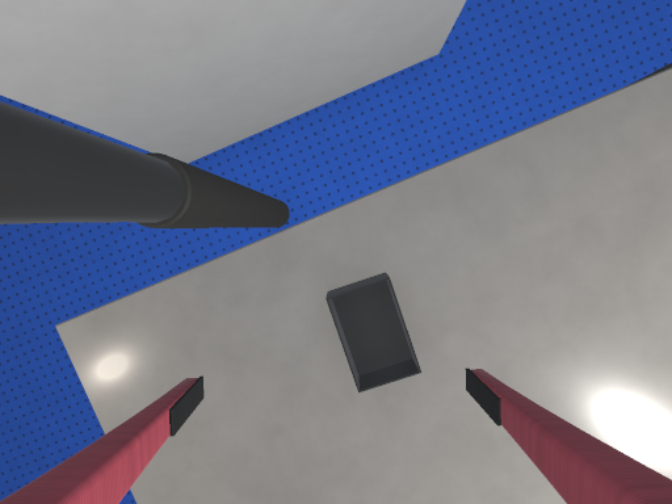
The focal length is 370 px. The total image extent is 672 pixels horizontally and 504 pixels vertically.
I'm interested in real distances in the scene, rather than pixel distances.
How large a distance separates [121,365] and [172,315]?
0.314ft

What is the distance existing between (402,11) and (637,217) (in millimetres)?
633

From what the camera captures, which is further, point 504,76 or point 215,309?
point 504,76

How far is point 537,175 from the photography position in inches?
17.52

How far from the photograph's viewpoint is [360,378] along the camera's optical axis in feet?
1.496

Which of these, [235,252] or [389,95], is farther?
[389,95]

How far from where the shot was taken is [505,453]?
46.9 centimetres

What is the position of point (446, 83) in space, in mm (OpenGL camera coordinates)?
(342, 521, -1142)

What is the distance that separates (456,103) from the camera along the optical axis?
1.145 meters

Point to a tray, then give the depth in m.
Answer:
[373,332], 0.461 m

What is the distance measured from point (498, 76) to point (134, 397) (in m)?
1.238

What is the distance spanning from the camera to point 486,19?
3.693 feet

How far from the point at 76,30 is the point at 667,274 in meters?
0.821

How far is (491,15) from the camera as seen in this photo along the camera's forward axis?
1124mm

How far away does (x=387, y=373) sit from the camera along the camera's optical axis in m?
0.444

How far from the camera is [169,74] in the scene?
0.681m

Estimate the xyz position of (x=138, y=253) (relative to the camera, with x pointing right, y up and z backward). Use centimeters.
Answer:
(-64.6, -0.6, -121.0)

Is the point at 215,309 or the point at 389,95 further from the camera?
the point at 389,95
